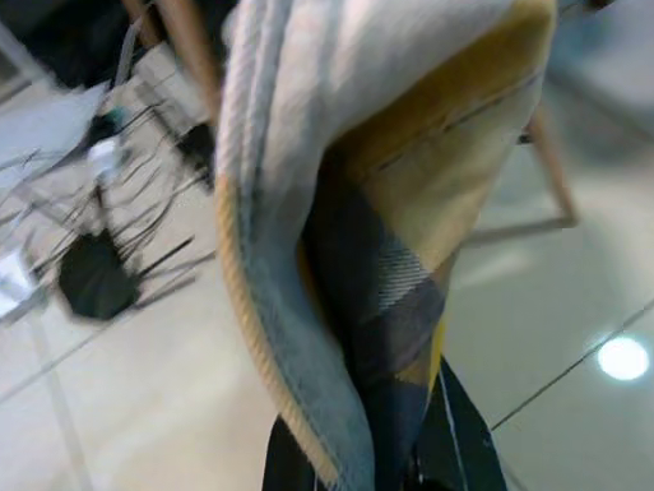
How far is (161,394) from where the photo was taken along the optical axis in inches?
35.08

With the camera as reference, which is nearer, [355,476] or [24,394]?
[355,476]

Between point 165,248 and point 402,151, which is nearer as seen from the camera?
point 402,151

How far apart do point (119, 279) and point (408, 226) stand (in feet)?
3.352

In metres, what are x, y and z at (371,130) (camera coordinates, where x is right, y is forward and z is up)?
(0.006, 0.064, 0.014)

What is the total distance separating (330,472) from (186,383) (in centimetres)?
88.6

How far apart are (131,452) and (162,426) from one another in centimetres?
6.5

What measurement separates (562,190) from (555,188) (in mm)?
14

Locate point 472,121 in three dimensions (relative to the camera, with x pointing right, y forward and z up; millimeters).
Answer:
(19, 66, 16)

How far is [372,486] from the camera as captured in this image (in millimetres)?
64

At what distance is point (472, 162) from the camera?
0.068 metres

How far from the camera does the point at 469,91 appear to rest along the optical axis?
65mm

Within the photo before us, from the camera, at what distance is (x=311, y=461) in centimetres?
6.1

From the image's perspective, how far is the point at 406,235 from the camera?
65mm

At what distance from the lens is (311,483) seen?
0.062 metres

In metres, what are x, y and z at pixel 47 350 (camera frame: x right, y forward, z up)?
(-0.536, 1.000, -0.201)

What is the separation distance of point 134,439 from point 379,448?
3.001 ft

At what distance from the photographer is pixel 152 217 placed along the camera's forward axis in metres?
1.041

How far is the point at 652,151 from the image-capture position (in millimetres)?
913

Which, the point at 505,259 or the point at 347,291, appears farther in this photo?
the point at 505,259
